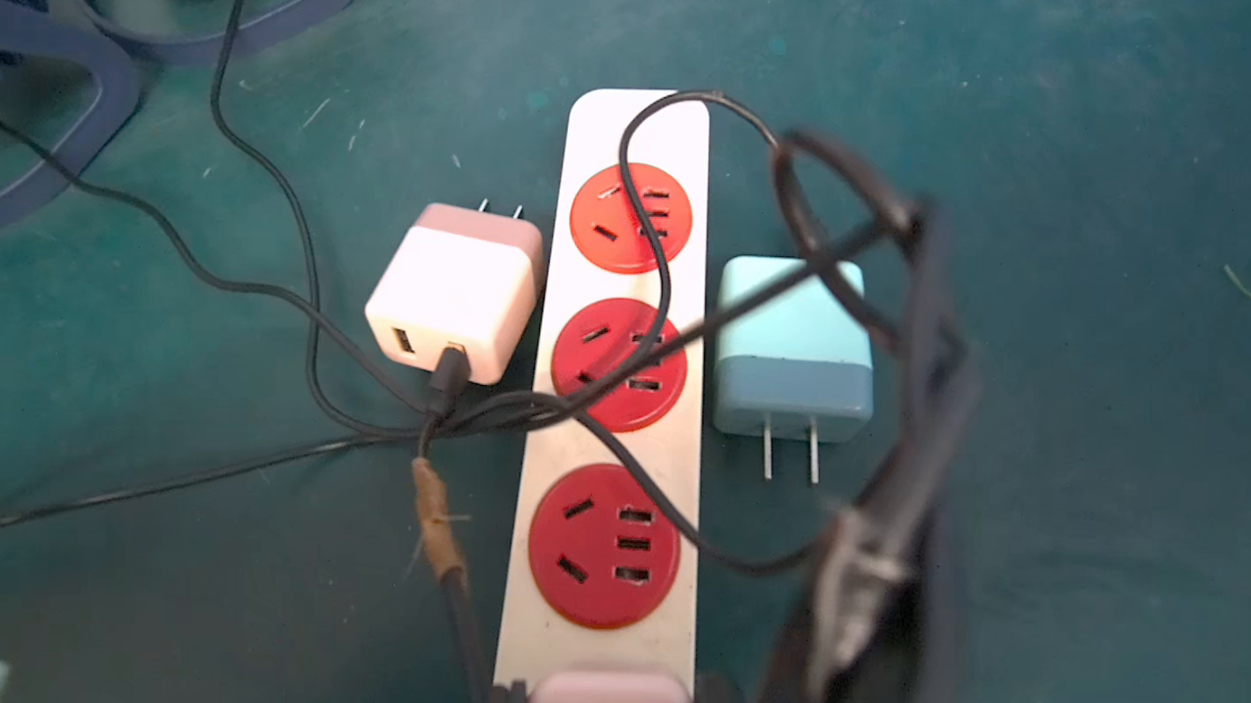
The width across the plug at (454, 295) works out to 45 millimeters.
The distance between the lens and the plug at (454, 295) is 177 millimeters.
